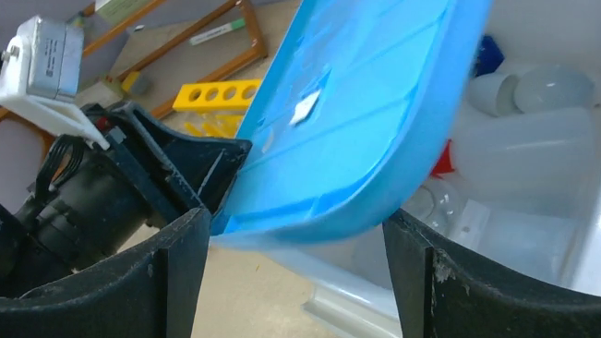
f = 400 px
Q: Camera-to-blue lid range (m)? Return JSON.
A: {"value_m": 0.190}
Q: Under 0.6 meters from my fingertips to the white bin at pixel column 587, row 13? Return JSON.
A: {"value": true}
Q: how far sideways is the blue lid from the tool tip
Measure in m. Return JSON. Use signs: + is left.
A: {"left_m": -0.025}
